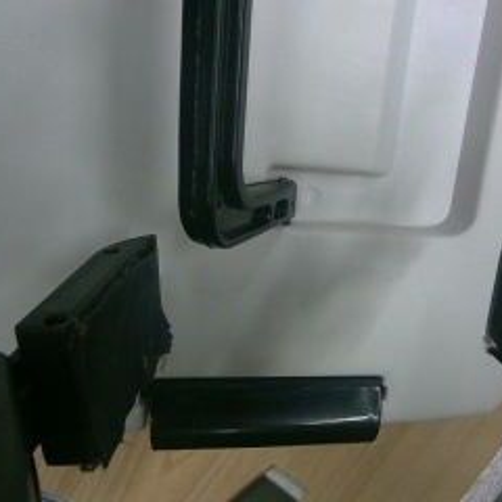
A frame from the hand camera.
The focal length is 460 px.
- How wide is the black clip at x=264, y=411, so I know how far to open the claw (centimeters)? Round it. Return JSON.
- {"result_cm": 2}
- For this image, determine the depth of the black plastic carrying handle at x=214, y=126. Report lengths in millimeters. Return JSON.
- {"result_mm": 72}
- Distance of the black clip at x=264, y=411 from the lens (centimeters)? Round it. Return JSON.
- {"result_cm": 13}
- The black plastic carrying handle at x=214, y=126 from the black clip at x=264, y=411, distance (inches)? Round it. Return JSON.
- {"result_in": 4}
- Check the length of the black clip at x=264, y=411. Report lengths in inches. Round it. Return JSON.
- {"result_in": 3}
